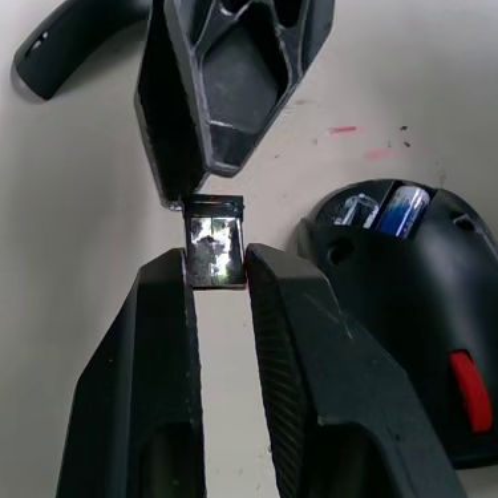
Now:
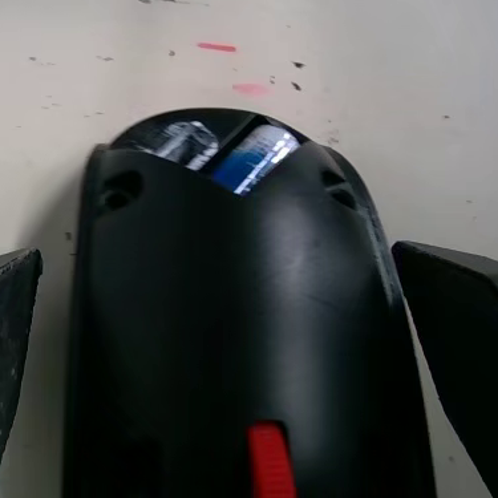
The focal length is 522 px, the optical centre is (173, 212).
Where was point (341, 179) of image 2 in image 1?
[461, 213]
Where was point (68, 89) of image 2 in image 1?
[259, 184]
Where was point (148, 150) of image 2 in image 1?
[339, 219]
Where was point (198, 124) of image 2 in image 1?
[362, 195]
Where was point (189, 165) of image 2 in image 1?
[365, 223]
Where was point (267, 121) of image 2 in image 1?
[403, 183]
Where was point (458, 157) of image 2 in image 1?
out of view
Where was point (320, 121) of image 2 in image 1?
[430, 165]
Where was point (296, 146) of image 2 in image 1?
[427, 197]
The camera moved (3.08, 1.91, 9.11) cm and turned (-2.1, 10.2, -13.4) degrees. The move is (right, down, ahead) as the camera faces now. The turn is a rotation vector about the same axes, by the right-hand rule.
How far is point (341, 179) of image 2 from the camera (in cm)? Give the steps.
In image 1: (461, 213)
Lens distortion: small
Corrected for the turn = (461, 213) rotated by (2.1, -10.2, 13.4) degrees = (345, 246)
Disparity in y = 246 − 179 = 67 px
Pixels from centre = 246 − 212 = 34 px
Depth = (focal length × move down − pixels from centre × move ahead) / disparity = (522 × 1.91 − 34 × 9.11) / 67 = (997.02 − 309.74) / 67 = 687.28 / 67 = 10.3 cm
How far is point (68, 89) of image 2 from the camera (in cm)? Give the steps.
In image 1: (259, 184)
Lens distortion: small
Corrected for the turn = (259, 184) rotated by (2.1, -10.2, 13.4) degrees = (173, 175)
Disparity in x = 173 − 68 = 105 px
Pixels from centre = 173 − 173 = 0 px
Depth = (focal length × move right − pixels from centre × move ahead) / disparity = (522 × 3.08 − 0 × 9.11) / 105 = (1607.76 − 0) / 105 = 1607.76 / 105 = 15.3 cm
